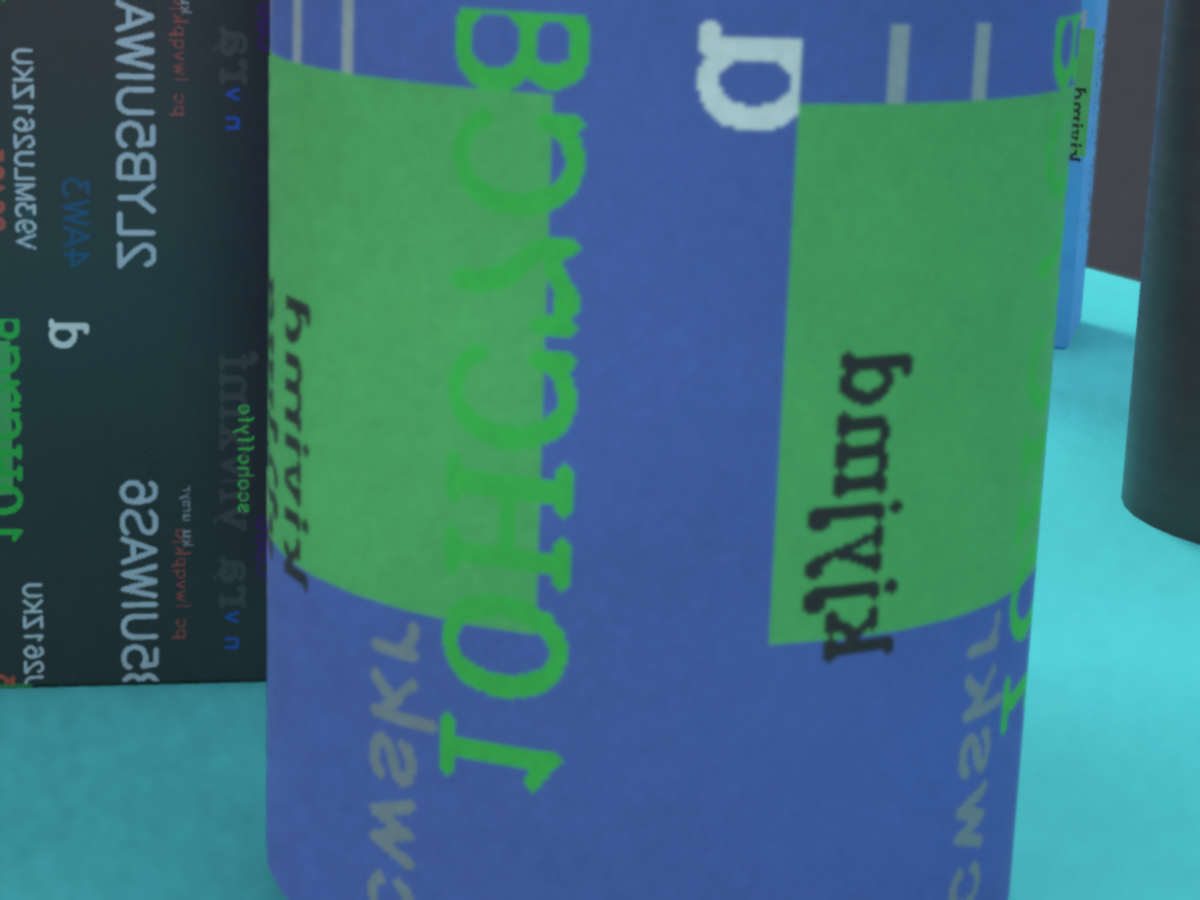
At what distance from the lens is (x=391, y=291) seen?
0.681 feet

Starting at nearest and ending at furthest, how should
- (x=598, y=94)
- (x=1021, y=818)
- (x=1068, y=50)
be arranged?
1. (x=598, y=94)
2. (x=1068, y=50)
3. (x=1021, y=818)

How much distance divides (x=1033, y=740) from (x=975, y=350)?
0.332ft

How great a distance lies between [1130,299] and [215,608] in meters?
0.343

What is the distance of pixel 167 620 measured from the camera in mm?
305

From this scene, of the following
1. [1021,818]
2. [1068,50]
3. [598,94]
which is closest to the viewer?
[598,94]

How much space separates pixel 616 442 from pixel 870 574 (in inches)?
0.98

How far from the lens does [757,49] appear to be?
0.195m

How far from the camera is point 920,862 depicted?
0.723 feet

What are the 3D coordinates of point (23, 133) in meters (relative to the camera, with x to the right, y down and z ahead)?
(-0.066, -0.036, 0.288)

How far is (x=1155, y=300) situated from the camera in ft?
1.291

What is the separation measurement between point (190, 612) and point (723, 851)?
113 millimetres

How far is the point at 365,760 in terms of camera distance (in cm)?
21.9

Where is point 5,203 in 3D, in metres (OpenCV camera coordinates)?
(-0.069, -0.028, 0.290)

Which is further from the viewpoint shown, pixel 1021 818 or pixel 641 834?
pixel 1021 818

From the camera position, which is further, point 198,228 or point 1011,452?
point 198,228

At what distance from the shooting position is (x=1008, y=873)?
23.8 centimetres

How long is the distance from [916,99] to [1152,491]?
0.208m

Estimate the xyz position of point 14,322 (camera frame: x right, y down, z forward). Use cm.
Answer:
(-6.8, -1.5, 29.3)

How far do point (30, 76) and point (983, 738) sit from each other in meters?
0.136

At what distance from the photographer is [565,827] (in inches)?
8.30

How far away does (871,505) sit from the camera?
208 mm
